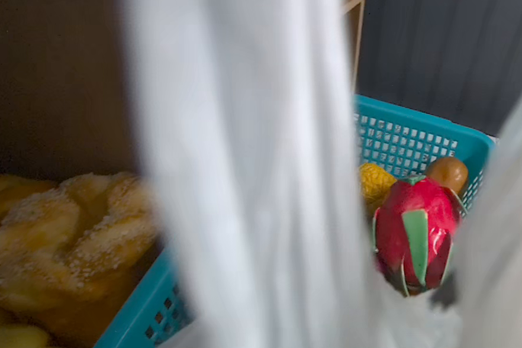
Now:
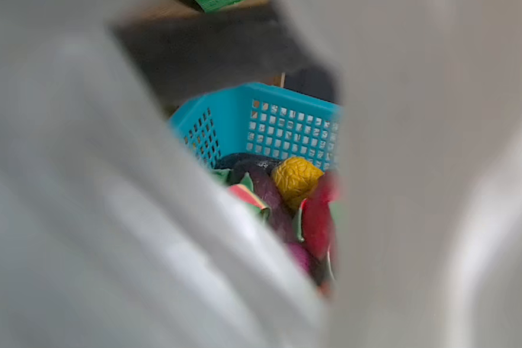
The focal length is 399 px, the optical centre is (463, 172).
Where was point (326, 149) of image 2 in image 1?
[397, 153]
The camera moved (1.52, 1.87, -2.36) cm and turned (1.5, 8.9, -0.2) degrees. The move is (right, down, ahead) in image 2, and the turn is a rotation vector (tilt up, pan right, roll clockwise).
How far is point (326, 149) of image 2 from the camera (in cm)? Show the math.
Match in image 1: (397, 153)
Lens distortion: small
With the camera's turn undone = (397, 153) rotated by (-1.5, -8.9, 0.2) degrees = (331, 163)
Disparity in y = 163 - 149 = 14 px
Pixels from centre = 163 - 172 = -9 px
Depth = (focal length * move down - pixels from centre * move ahead) / disparity = (399 * 1.87 - (-9) * (-2.36)) / 14 = (746.13 - 21.24) / 14 = 724.89 / 14 = 51.8 cm
